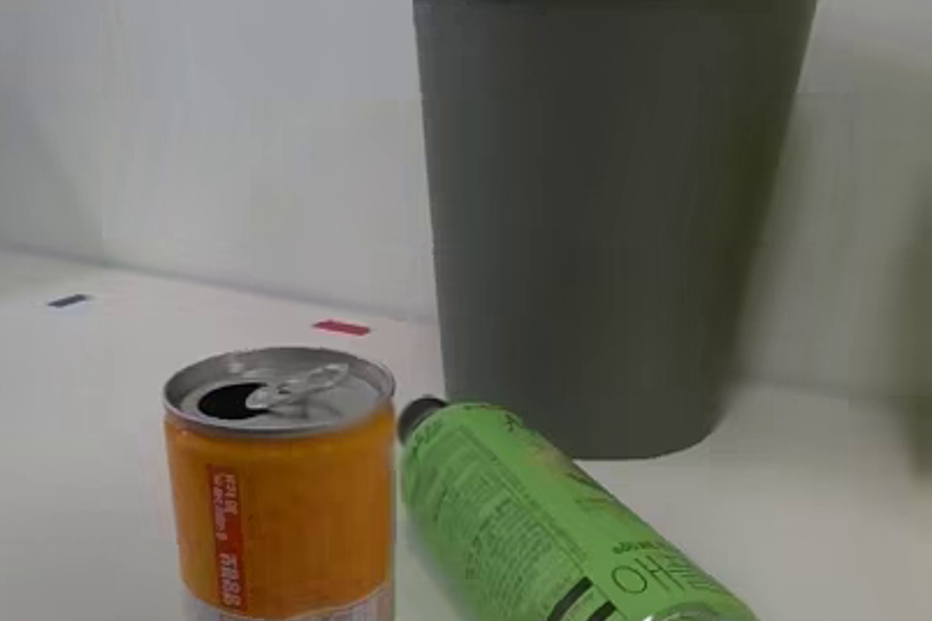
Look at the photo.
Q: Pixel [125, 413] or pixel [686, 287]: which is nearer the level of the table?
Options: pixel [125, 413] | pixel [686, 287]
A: pixel [125, 413]
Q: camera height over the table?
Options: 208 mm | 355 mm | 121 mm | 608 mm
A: 208 mm
